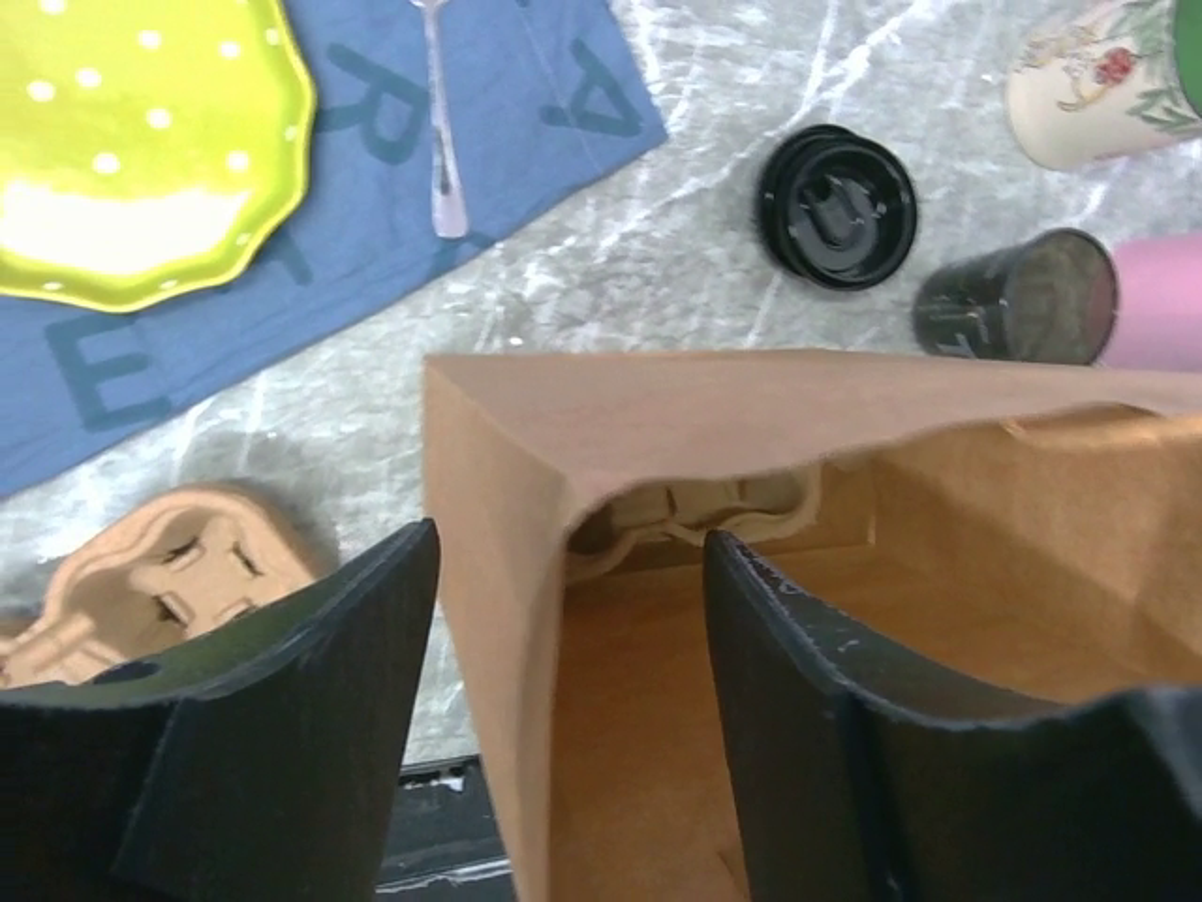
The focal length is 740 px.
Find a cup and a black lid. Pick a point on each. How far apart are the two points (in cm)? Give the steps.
Cup: at (1037, 301), depth ≈ 42.4 cm
Black lid: at (836, 217), depth ≈ 44.7 cm
Offset in the image plane ≈ 12.3 cm
Depth offset = 44.7 - 42.4 = 2.3 cm
Distance = sqrt(offset in the image plane^2 + depth offset^2) = sqrt(12.3^2 + 2.3^2) = 12.5 cm
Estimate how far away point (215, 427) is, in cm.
38.6
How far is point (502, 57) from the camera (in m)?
0.397
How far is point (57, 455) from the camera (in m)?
0.361
